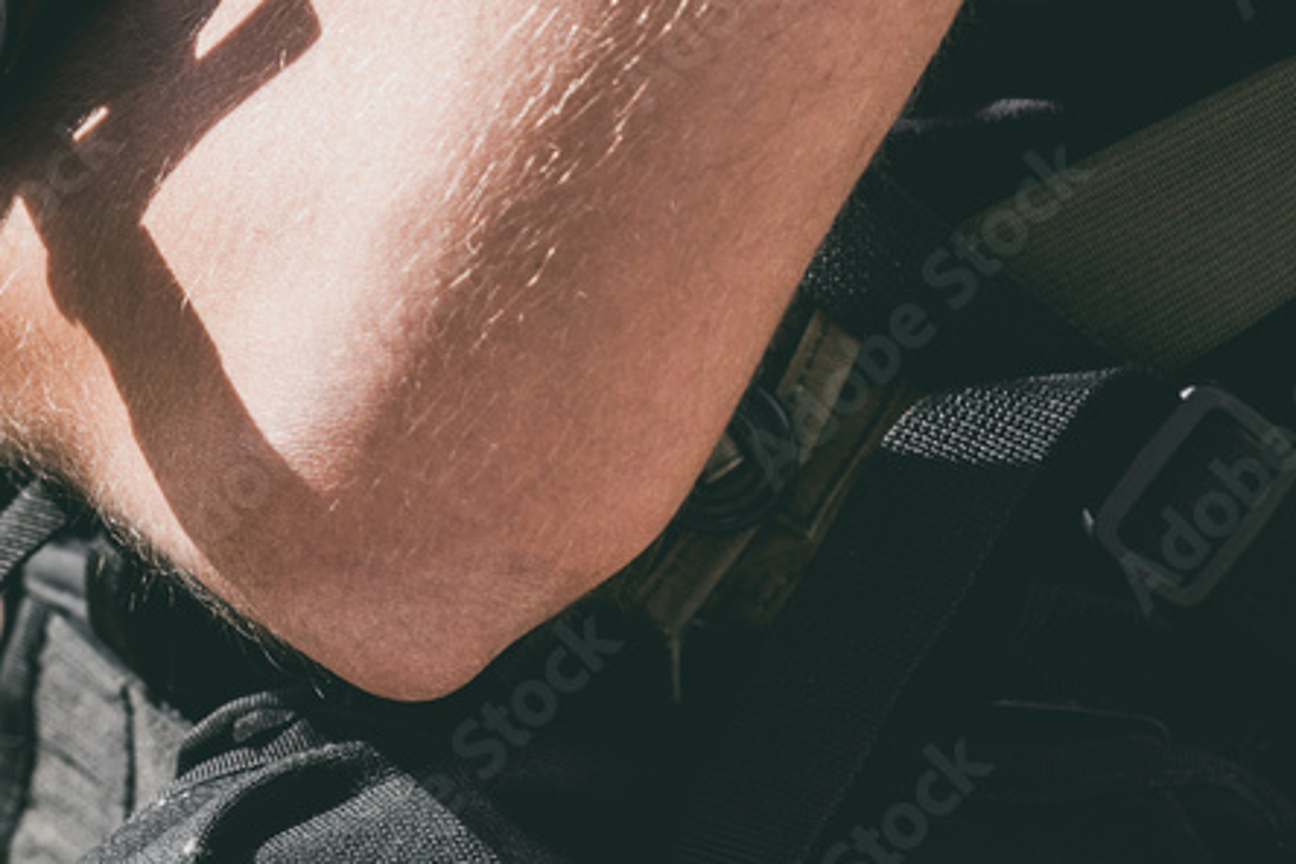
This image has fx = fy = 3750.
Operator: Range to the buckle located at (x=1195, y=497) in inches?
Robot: Its depth is about 23.6 inches.
